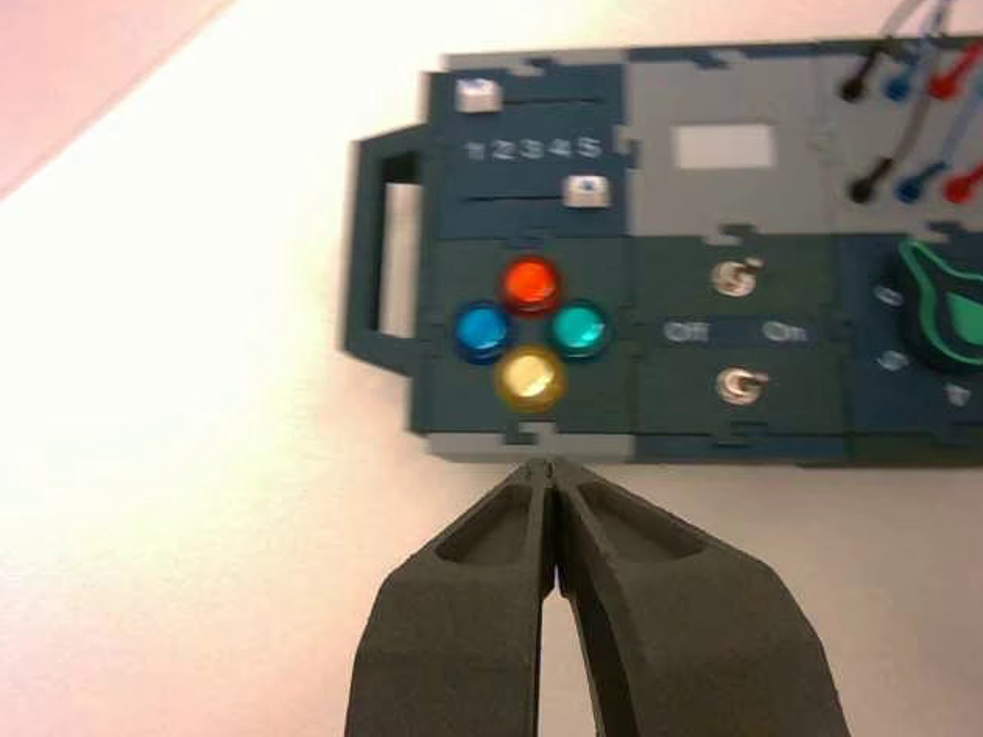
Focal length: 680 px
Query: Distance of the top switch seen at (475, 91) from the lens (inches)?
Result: 14.3 inches
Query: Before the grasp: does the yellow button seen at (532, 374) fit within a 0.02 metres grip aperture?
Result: No
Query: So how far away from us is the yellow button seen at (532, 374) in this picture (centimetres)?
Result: 32.4 centimetres
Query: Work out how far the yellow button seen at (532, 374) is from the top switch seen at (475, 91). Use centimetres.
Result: 16.0 centimetres
